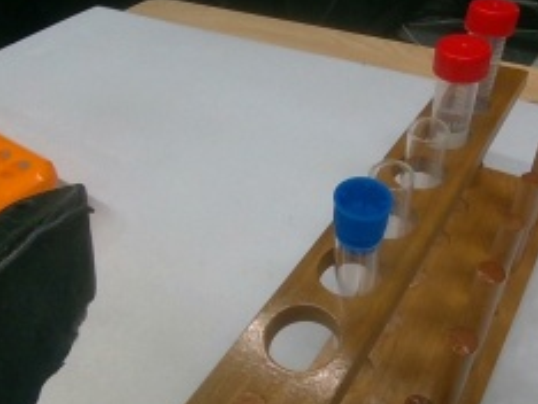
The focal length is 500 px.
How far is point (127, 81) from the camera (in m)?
0.48
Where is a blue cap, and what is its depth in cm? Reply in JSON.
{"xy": [362, 196], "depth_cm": 14.1}
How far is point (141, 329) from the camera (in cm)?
26.0
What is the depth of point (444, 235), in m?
0.27
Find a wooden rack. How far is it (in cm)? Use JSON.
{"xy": [394, 377], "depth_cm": 21.2}
